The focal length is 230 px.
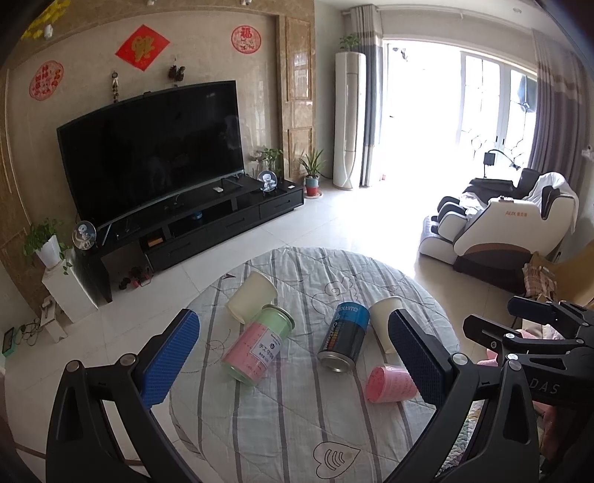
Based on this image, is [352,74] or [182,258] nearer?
[182,258]

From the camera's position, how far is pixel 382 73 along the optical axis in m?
2.072

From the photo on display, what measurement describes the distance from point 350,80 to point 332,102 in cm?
45.1

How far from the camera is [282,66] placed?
5.653 feet

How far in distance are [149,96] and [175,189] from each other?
786mm

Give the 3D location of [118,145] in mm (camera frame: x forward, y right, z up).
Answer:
(1129, -1195, 685)

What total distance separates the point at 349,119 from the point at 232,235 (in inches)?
72.77

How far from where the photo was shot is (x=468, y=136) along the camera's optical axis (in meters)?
1.808

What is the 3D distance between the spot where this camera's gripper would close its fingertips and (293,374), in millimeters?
278

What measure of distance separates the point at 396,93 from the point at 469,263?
8.295ft

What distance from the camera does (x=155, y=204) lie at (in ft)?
5.300

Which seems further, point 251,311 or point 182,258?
point 182,258

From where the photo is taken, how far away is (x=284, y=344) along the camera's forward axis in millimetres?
391

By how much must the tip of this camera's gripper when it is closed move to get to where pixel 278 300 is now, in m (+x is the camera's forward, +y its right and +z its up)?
(0.347, -0.028, -0.084)

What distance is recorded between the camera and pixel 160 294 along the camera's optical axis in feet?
4.620

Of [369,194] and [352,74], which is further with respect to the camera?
[369,194]

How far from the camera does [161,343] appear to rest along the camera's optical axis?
3.00 inches

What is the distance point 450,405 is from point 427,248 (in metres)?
1.910

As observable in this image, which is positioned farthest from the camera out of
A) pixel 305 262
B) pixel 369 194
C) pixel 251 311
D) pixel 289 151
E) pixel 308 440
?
pixel 369 194

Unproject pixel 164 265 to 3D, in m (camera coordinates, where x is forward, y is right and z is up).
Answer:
(1.567, -0.980, -0.161)

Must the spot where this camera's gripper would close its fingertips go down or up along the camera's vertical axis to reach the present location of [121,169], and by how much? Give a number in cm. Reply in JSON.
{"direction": "up", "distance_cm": 56.5}

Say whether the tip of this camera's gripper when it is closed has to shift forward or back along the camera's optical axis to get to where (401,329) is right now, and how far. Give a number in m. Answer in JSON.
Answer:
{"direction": "back", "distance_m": 0.038}

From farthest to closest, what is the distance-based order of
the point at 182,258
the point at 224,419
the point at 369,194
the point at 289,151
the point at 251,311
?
the point at 369,194, the point at 289,151, the point at 182,258, the point at 251,311, the point at 224,419

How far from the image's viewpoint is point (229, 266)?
1.645 metres

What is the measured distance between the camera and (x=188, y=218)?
1.719 meters

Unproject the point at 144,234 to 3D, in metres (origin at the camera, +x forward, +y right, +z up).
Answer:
(1.376, -1.035, 0.067)

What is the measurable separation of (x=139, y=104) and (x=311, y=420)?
72.21 inches
